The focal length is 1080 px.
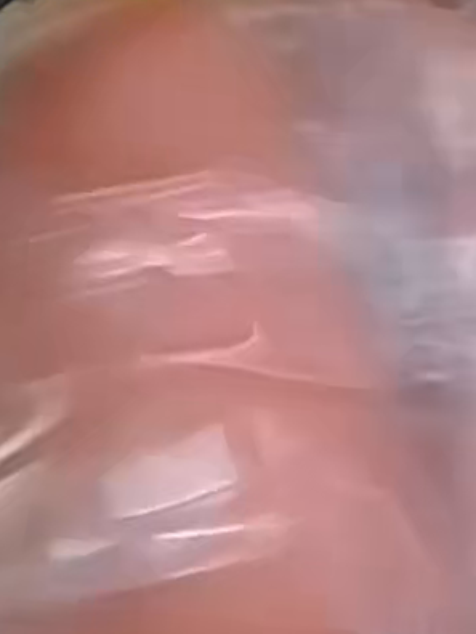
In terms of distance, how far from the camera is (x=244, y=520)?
0.217 meters

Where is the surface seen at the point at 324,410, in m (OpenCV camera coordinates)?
(0.018, 0.019, 0.226)

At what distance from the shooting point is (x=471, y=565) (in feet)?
0.845

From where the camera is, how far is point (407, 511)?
0.785 feet

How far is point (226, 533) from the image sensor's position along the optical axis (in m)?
0.215

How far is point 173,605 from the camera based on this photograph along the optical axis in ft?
0.682

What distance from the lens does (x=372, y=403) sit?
0.231m

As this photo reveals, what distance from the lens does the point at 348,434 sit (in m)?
0.228

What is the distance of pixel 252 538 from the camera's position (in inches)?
8.54

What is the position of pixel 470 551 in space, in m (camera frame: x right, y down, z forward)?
(0.054, 0.054, 0.255)

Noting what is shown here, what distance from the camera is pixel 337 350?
8.92 inches

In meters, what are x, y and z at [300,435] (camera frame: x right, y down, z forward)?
(0.013, 0.024, 0.224)
